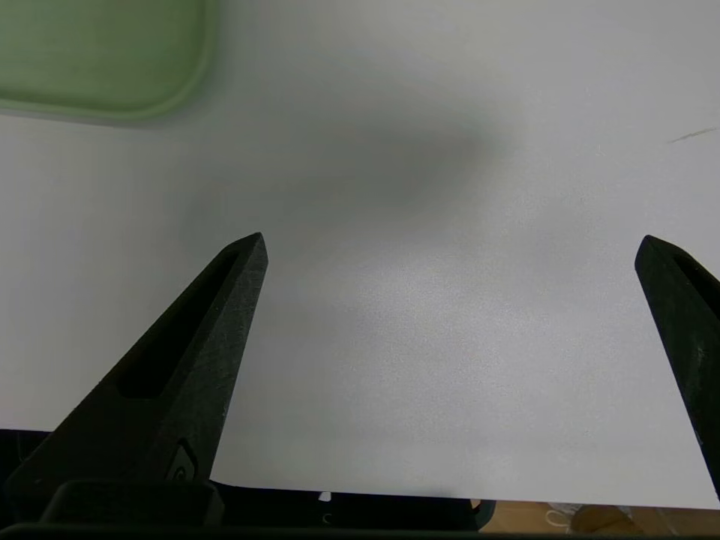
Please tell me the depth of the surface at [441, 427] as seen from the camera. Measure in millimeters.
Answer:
232 millimeters from the camera.
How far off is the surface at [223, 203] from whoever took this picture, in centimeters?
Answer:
I'd estimate 21.0 centimeters.
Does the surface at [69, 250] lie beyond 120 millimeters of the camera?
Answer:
Yes.
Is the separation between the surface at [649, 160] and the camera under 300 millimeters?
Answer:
Yes.
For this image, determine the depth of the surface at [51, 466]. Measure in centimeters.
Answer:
I'd estimate 6.6 centimeters.
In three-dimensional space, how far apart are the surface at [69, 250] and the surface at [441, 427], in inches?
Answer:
Estimated: 7.2 inches.
